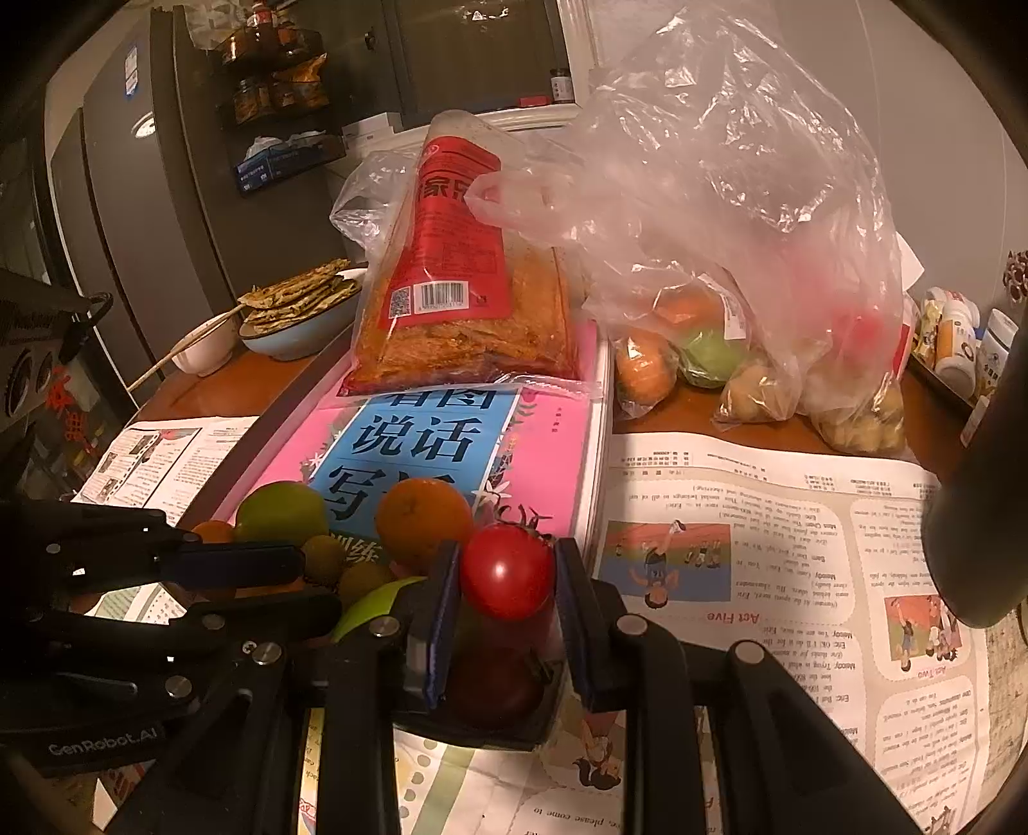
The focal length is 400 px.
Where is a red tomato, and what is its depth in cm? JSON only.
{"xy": [507, 570], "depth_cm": 10.5}
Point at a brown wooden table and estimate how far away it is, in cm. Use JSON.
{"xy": [270, 379], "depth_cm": 37.1}
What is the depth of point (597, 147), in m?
0.183
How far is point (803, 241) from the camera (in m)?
0.122
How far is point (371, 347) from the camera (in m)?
0.277
